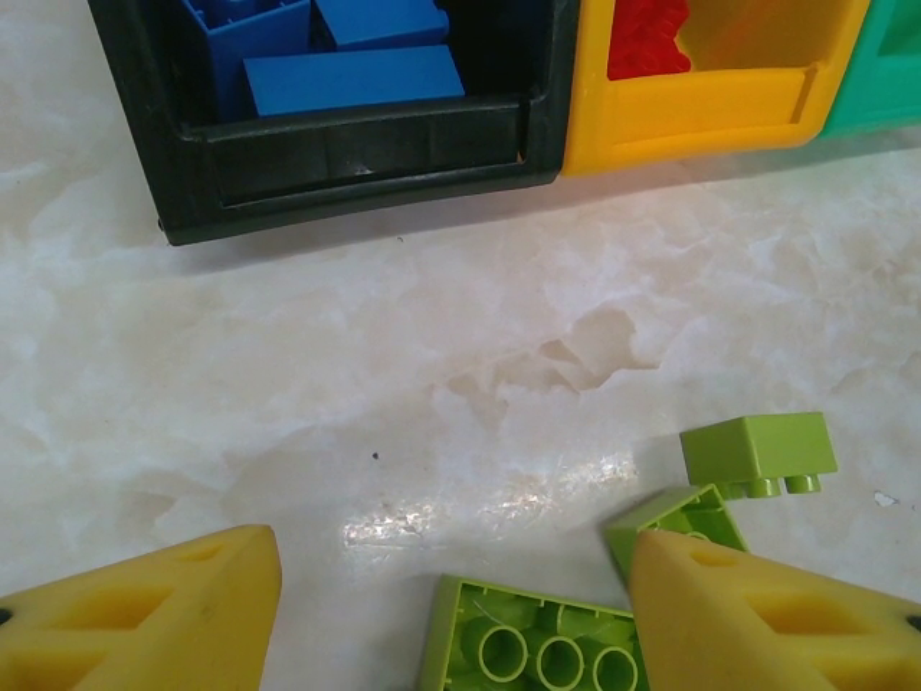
If you covered the half of the photo that does show the part of the black bin at <222, 180>, which half would stay visible, right or left?
(a) right (b) left
(a) right
Would cropping away the left half of this picture keep the part of the orange-yellow bin at <769, 58> in view?
(a) yes (b) no
(a) yes
Which way should the camera pan to bring the orange-yellow bin at <769, 58> to the middle of the frame: right or left?
(a) left (b) right
(b) right
A person stands in front of the camera, facing it. Which of their hands, right or left, is nearer to the lego at <743, 454>?
(a) left (b) right
(a) left
